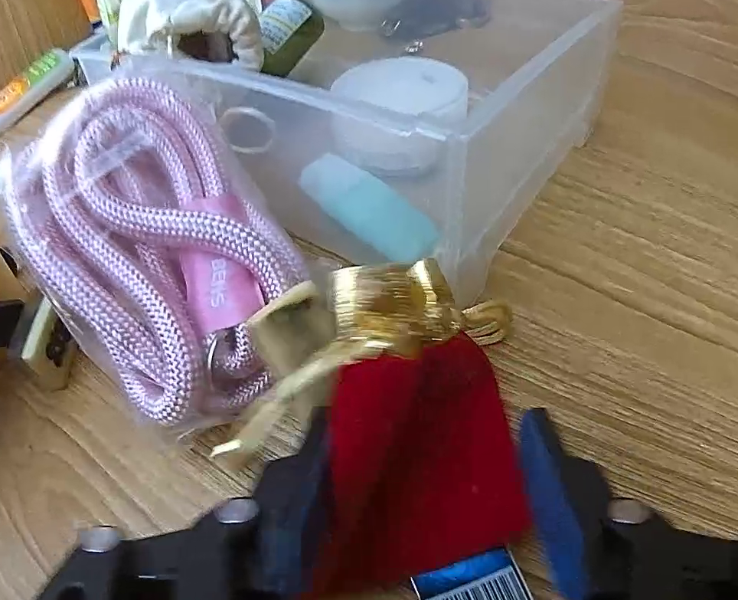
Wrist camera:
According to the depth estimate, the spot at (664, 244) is one hundred seventy-eight millimetres from the camera.
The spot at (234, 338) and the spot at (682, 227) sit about one hundred ninety-six millimetres from each other.
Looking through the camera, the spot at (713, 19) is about two hundred thirty-three millimetres away.
